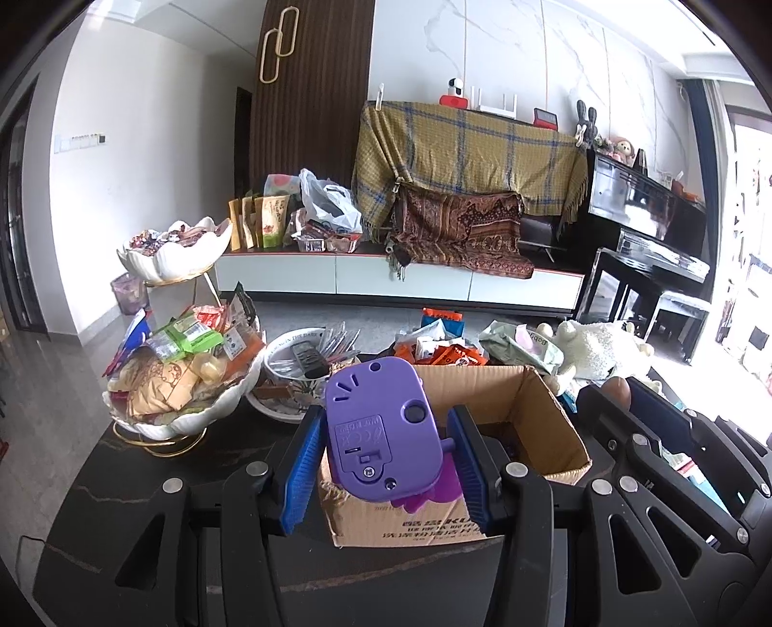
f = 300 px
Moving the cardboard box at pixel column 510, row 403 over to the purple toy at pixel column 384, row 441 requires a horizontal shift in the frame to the left.
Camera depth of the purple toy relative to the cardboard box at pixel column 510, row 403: closer.
